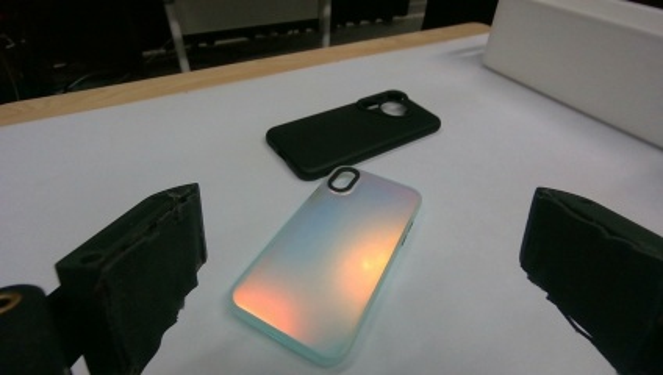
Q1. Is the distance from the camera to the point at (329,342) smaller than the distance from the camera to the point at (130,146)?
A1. yes

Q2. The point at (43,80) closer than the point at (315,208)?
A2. no

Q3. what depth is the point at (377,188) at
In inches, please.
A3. 10.4

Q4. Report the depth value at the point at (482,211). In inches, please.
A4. 10.3

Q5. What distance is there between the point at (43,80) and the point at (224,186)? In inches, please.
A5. 64.4

